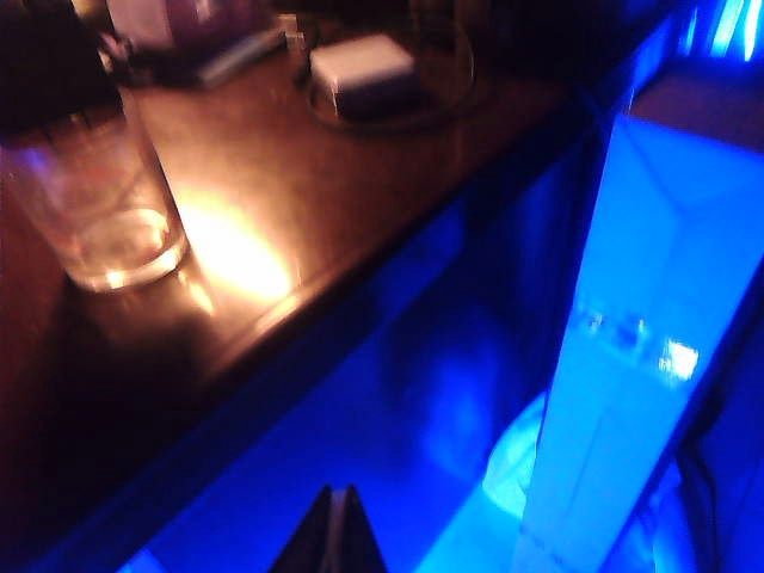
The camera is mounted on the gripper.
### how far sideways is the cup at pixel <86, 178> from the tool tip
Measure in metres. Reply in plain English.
The lateral shift required before the jaws line up with the cup at pixel <86, 178> is 0.148 m to the left.

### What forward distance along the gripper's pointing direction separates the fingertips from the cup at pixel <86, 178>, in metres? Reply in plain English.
The fingertips would come level with the cup at pixel <86, 178> after a forward move of 0.199 m.

